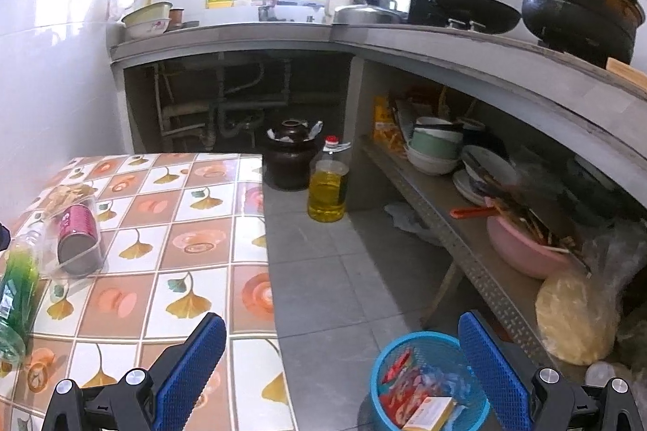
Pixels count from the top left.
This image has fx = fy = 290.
Could you tell me the width of the oil bottle at pixel x=326, y=202?
(A) 4.4 cm (B) 2.4 cm (C) 8.0 cm (D) 14.5 cm
Answer: (D) 14.5 cm
